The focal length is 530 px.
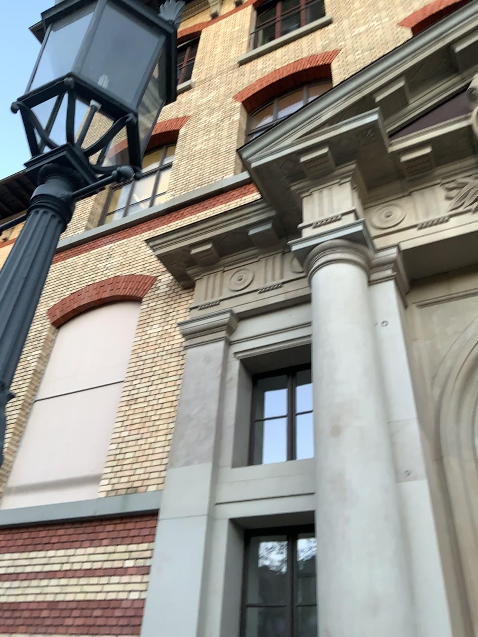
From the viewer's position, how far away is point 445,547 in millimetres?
3863

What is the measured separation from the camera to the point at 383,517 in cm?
350

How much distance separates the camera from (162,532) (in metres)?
4.79

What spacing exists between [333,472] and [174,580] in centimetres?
188

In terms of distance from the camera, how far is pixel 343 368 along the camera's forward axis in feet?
13.8

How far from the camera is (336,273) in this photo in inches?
193

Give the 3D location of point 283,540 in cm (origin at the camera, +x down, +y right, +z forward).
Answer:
(204, 41, 475)

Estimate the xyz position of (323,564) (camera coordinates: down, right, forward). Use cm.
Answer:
(162, 55, 340)

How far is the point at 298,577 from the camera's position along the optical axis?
181 inches

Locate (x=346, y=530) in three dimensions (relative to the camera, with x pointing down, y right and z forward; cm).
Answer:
(141, 70, 343)

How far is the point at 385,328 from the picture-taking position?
4.66 meters

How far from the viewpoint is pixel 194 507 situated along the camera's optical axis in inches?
193

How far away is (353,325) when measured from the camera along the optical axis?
4.49 metres

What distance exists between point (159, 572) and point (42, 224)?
13.0ft

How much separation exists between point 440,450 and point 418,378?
2.41 ft

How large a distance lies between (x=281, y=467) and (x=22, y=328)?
3.88 m
